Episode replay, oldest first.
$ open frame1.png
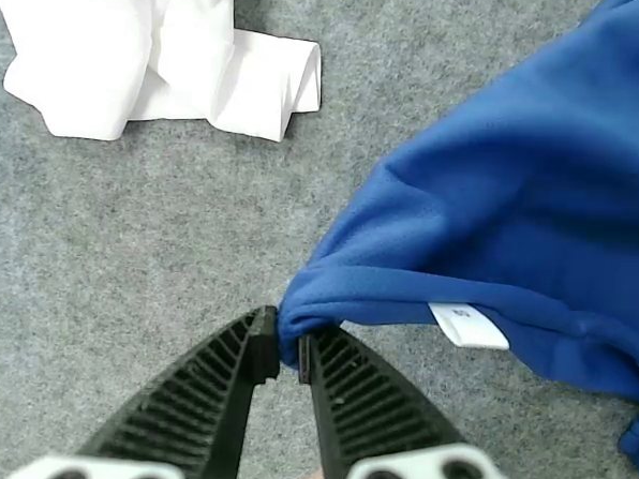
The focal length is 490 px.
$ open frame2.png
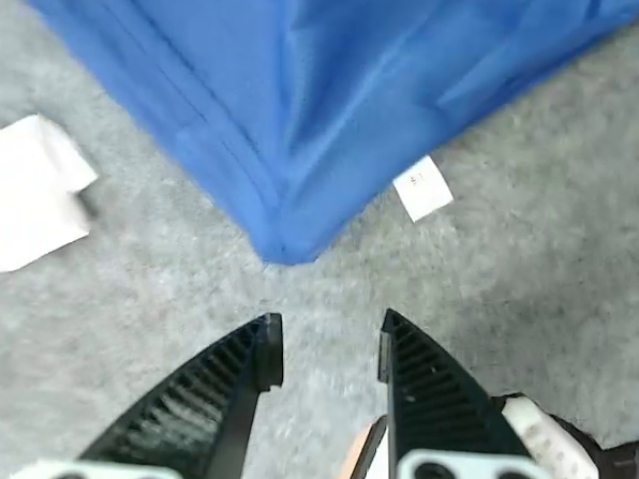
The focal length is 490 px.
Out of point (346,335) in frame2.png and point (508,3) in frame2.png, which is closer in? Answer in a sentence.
Of point (346,335) in frame2.png and point (508,3) in frame2.png, the shallower in depth is point (508,3) in frame2.png.

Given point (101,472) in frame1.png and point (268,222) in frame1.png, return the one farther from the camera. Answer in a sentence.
Given point (101,472) in frame1.png and point (268,222) in frame1.png, the farther one from the lens is point (268,222) in frame1.png.

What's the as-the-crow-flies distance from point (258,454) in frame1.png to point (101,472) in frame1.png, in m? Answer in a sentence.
In the real scene, point (258,454) in frame1.png and point (101,472) in frame1.png are separated by 0.174 m, point to point.

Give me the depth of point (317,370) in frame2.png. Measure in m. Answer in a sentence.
The z-distance from the camera to point (317,370) in frame2.png is 0.218 m.

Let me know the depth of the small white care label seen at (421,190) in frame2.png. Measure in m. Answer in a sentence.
The small white care label seen at (421,190) in frame2.png is at a depth of 0.183 m.

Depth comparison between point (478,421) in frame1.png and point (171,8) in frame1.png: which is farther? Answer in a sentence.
Between point (478,421) in frame1.png and point (171,8) in frame1.png, the one lying at greater depth is point (478,421) in frame1.png.

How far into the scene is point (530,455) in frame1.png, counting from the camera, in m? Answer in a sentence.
The image puts point (530,455) in frame1.png at a depth of 0.226 m.

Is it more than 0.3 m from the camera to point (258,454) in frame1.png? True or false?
false

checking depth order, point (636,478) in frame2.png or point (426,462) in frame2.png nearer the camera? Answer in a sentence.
Of point (636,478) in frame2.png and point (426,462) in frame2.png, nearest the camera position is point (426,462) in frame2.png.

